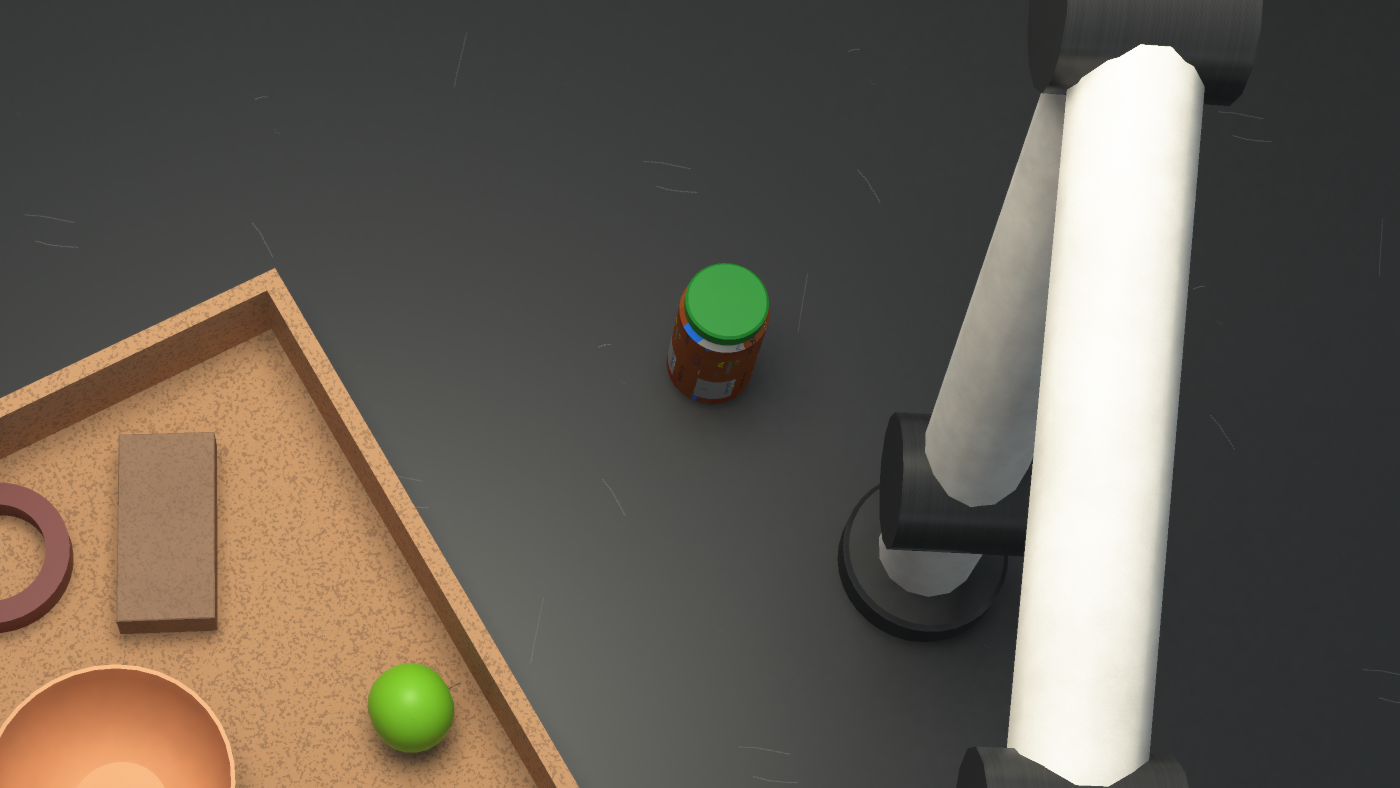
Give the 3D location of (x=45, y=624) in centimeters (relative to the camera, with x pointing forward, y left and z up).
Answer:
(190.0, 48.9, -17.2)

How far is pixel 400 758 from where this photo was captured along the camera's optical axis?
6.198ft

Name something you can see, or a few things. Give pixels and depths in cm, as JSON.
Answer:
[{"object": "jar", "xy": [718, 333], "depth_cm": 191.4}]

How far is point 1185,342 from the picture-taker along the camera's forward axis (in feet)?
6.881

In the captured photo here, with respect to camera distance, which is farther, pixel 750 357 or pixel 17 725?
pixel 750 357

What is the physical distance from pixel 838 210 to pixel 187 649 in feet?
2.098

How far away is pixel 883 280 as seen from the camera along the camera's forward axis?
2089mm

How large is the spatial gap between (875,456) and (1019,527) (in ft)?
0.822

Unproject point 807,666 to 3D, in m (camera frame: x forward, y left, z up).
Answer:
(1.954, -0.083, -0.209)

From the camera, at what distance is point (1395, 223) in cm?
216.3

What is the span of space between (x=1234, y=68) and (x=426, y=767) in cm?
84.1

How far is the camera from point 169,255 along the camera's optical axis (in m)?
2.029

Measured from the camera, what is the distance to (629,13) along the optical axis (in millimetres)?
2162

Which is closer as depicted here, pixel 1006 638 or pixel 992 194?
pixel 1006 638

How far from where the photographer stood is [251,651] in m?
1.909

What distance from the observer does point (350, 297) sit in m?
2.032

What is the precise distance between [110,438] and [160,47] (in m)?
0.349
